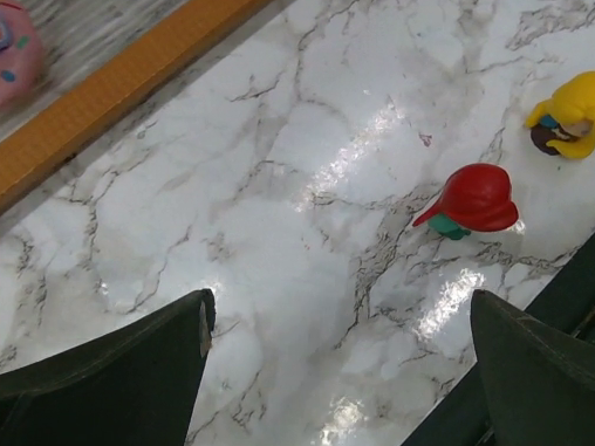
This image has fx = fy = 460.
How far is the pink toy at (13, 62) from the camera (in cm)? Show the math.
True size ~ 4.5 cm
Endpoints: (13, 0), (13, 98)
Size in the image = 98 - 0 = 98 px
Depth = focal length * true size / size in the image = 460 * 4.5 / 98 = 21.1 cm
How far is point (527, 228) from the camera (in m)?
0.265
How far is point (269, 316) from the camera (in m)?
0.240
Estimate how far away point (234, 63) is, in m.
0.254
